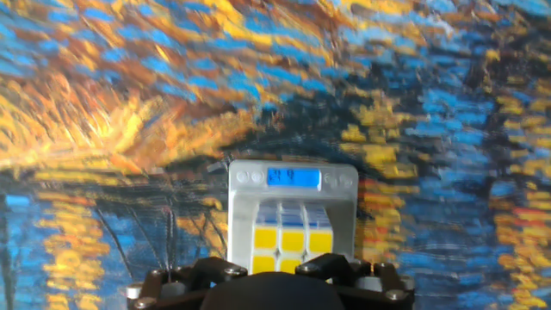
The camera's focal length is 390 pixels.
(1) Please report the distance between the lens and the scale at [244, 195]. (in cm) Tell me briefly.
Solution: 31.8 cm.
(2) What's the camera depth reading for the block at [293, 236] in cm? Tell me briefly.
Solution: About 26.1 cm from the camera.
